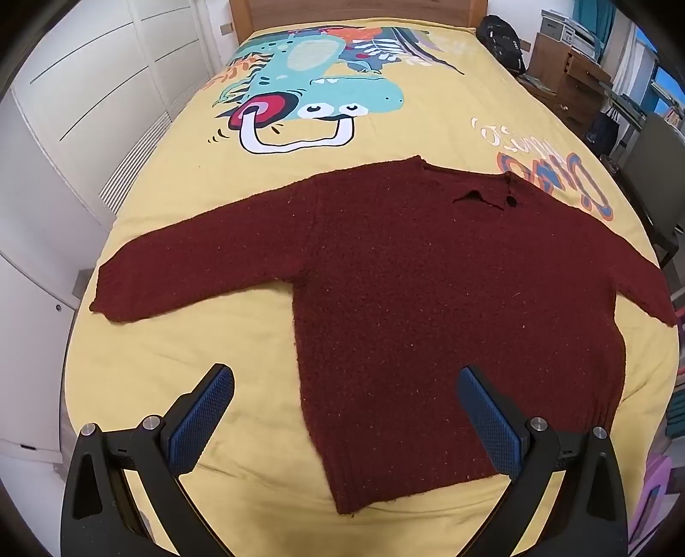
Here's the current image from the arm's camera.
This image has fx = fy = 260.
From the dark red sweater near [428, 279], how far is the spot at pixel [162, 279]? A rough figure will do.
39 centimetres
Work out how far the spot at pixel [502, 125] is from the camera's viewpoint. A rough figure will do.
50 centimetres
Tell me how far into the scene the dark red sweater near [428, 279] sits, measured from the camera. A rough figure will do.
31 centimetres
i need the depth for the yellow bed cover near [180, 364]
A rough figure will do.
29 centimetres
How far away does the spot at pixel [552, 280] sit from the point where this was shot? A rough figure will do.
30 centimetres
